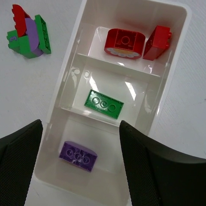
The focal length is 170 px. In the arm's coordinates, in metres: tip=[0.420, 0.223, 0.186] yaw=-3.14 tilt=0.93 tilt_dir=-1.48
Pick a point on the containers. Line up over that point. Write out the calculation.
Containers: at (72, 60)
Going straight down, the gripper lands at: (94, 118)
Gap right in the picture ≈ -0.027 m
Gap up in the picture ≈ 0.085 m
Picture right, in the arm's axes = (cos(yaw), sin(yaw)) = (cos(-3.14), sin(-3.14)) = (-1.000, -0.002)
Picture up, in the arm's axes = (-sin(yaw), cos(yaw)) = (0.002, -1.000)
Move = gap right × picture right + gap up × picture up = -0.027 × (-1.000, -0.002) + 0.085 × (0.002, -1.000) = (0.027, -0.085) m
Target = tip + move = (0.420, 0.223) + (0.027, -0.085) = (0.447, 0.138) m
Length of the move = √(0.027² + (-0.085)²) = 0.089 m
Lined up already (within 0.02 m)? 0.089 ≥ 0.02, so no
